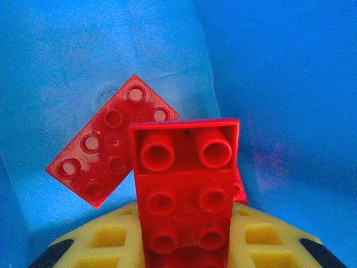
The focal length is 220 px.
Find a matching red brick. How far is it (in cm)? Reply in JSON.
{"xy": [111, 147], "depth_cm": 10.6}
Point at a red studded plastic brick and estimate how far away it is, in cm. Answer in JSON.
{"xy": [187, 184], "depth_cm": 6.6}
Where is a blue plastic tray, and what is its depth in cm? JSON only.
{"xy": [278, 84], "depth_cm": 8.8}
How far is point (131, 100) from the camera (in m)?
0.105
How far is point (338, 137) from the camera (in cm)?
7.1
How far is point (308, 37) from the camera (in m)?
0.071
